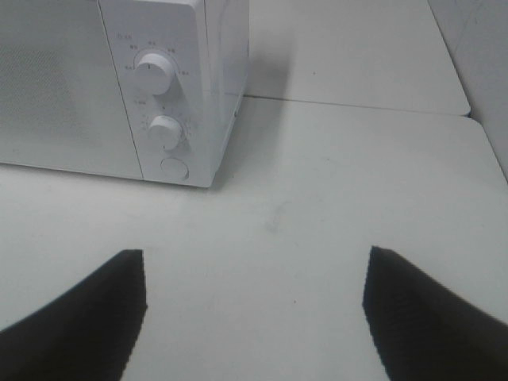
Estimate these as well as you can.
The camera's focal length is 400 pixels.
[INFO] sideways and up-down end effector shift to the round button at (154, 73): 0.092 m left, then 0.026 m up
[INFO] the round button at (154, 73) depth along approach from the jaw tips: 0.302 m
